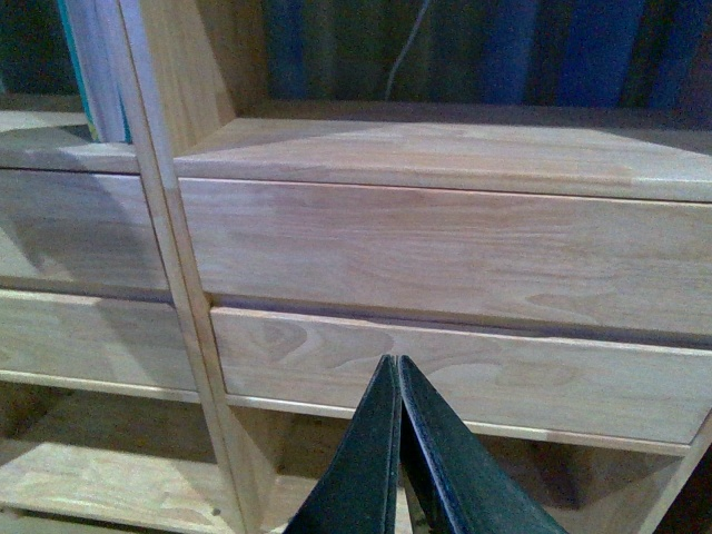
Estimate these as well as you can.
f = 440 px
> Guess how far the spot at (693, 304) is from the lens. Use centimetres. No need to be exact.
Around 40 centimeters.
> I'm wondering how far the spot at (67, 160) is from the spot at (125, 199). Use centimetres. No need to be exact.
Around 6 centimeters.
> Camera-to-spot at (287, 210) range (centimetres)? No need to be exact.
Around 41 centimeters.
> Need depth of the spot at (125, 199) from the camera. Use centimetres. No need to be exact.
Around 43 centimeters.
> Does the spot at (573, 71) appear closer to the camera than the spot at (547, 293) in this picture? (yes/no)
No.
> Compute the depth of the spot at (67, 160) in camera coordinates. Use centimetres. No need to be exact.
Around 42 centimeters.
